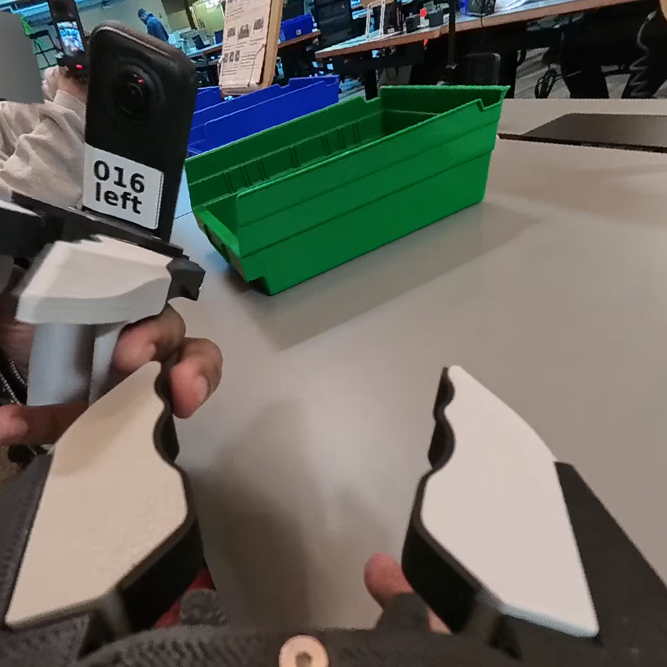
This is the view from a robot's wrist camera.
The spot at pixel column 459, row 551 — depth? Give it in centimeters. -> Depth: 6.6cm.
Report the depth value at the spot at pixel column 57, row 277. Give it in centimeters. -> Around 8.8cm.
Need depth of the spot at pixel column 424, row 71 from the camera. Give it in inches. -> That's 99.5in.
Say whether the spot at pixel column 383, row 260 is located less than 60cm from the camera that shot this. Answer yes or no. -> Yes
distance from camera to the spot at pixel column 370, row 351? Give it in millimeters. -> Looks like 309mm.
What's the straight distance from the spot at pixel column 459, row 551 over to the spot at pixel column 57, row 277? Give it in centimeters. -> It's about 9.9cm.
